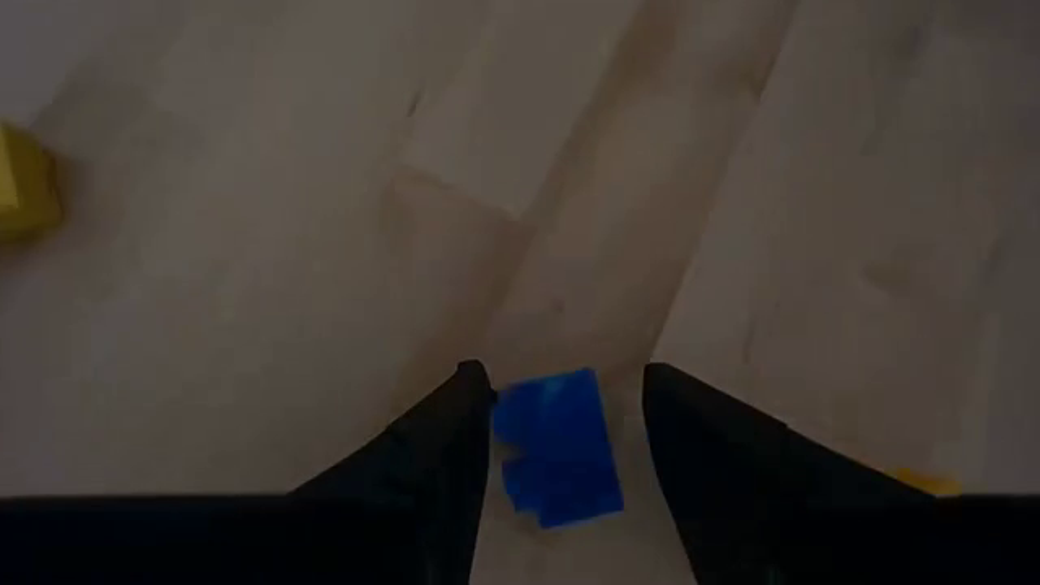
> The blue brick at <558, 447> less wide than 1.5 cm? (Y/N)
N.
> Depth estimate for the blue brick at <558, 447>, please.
4.7 in.
